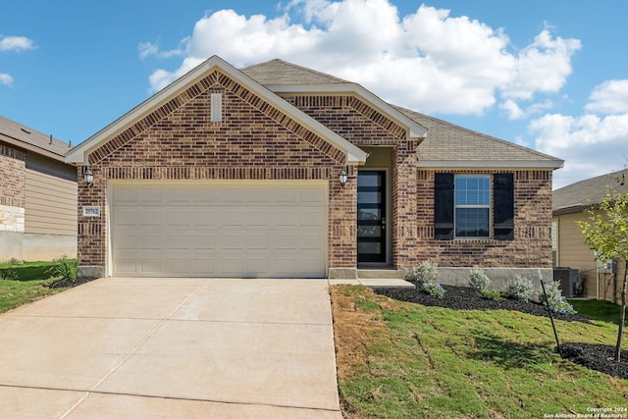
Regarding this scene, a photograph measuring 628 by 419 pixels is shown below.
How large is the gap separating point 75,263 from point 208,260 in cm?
359

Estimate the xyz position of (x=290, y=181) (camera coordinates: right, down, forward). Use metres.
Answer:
(-0.54, -0.67, 10.86)

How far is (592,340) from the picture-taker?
7.97 m

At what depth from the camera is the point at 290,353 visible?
627cm

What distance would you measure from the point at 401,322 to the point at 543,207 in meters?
6.86

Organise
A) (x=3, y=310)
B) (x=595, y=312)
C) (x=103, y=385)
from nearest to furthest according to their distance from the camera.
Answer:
(x=103, y=385), (x=3, y=310), (x=595, y=312)

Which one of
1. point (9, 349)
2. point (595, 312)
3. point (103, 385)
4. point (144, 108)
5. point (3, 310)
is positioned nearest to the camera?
point (103, 385)

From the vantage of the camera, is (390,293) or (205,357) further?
(390,293)

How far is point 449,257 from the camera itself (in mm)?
12148

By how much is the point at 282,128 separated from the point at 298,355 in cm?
603

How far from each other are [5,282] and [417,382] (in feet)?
32.2

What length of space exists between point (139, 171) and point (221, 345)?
587 cm

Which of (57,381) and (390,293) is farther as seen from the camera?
(390,293)

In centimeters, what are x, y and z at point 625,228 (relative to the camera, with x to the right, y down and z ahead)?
(436, 26, 646)

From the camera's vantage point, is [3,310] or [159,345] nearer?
[159,345]

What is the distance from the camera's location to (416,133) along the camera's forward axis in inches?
458

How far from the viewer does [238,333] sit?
6973 mm

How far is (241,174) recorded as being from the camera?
10766 mm

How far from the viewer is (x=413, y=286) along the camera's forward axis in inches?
396

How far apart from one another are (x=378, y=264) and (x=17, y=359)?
346 inches

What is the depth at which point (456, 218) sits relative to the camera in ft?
40.2

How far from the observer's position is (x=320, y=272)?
10.9 metres

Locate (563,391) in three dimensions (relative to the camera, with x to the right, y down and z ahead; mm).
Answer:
(3063, 2227, 5660)
